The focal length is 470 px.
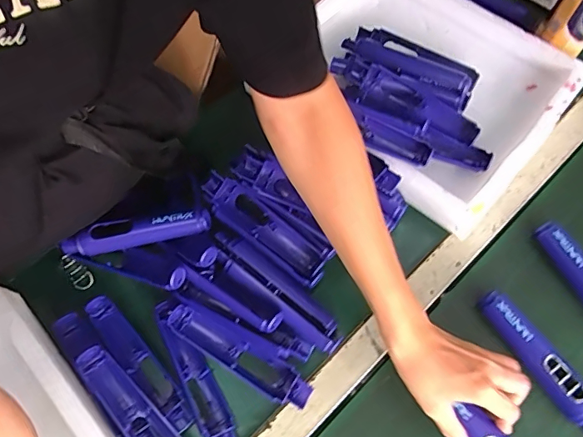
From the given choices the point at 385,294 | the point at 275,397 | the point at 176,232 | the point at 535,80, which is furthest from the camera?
the point at 535,80

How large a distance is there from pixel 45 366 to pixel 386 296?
35.6 centimetres

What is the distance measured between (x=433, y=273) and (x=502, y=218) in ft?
0.394

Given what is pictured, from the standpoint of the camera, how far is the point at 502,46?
0.665 m

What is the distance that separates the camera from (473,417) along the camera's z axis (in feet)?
1.501

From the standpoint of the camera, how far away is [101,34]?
1.058 ft

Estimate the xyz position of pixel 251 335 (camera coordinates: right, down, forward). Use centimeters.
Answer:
(-4.4, 12.8, 52.0)

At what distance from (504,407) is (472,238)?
0.215m

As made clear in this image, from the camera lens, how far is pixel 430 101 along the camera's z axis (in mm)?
596

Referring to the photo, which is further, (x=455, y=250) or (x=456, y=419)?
(x=455, y=250)

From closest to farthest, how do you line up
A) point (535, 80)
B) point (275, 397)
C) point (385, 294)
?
point (385, 294), point (275, 397), point (535, 80)

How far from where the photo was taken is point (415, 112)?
23.86 inches

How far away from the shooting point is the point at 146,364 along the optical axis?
1.742ft

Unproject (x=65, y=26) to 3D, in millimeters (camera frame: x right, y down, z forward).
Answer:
(-145, -123, 304)

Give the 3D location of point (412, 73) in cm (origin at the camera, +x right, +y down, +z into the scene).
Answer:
(15.9, -18.9, 62.1)

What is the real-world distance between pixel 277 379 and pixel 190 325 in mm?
117

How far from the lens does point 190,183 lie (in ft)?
1.971

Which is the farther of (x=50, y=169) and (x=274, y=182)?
(x=274, y=182)

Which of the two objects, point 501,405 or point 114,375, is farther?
point 114,375

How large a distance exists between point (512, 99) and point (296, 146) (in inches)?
16.55

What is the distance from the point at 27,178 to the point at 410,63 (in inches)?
18.93

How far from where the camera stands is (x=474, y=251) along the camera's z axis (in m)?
0.574

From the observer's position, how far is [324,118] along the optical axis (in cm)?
38.6
